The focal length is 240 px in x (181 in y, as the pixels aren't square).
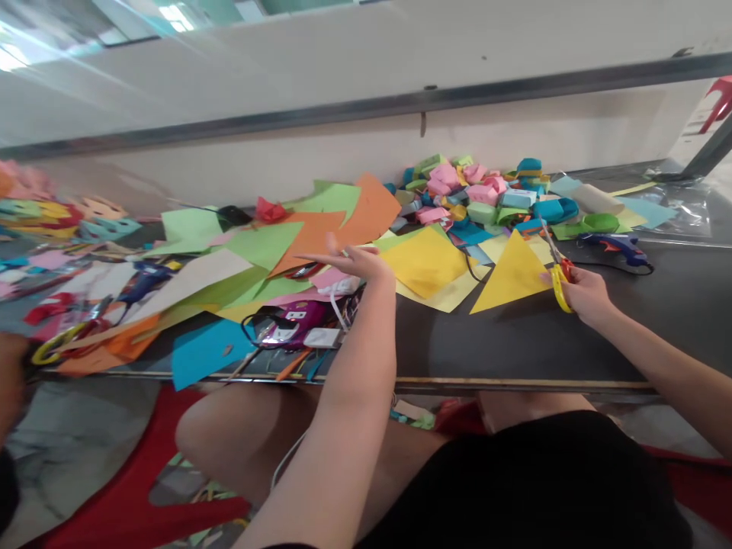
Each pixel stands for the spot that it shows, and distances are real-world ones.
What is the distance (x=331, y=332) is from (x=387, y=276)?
14.7cm

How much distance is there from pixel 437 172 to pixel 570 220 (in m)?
0.325

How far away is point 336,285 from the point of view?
495 millimetres

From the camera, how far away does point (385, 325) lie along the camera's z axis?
37.1 cm

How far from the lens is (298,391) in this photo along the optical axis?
449 mm

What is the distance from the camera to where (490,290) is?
335mm

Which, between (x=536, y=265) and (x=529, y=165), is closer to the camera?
(x=536, y=265)

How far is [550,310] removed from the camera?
12.13 inches

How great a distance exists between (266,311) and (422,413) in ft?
2.617

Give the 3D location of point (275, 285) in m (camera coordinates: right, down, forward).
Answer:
(-0.167, 0.029, 0.586)

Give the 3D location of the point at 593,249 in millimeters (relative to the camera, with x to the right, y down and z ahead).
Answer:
(419, -65, 347)

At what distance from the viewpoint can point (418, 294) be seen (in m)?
0.431

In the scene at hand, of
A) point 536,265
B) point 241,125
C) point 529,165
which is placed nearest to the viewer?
point 536,265

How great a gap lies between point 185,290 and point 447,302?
54.6 centimetres

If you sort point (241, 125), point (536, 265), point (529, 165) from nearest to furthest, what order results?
1. point (536, 265)
2. point (529, 165)
3. point (241, 125)

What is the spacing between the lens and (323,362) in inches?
16.80

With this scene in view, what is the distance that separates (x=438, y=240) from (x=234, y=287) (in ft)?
1.428

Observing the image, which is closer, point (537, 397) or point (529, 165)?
point (537, 397)

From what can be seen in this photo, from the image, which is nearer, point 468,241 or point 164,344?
point 468,241

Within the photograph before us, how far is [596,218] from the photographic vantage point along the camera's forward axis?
0.389 meters

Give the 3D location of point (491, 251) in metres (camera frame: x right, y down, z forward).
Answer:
(0.245, -0.063, 0.439)

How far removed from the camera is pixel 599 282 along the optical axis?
252 millimetres

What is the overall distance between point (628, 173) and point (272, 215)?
3.171ft
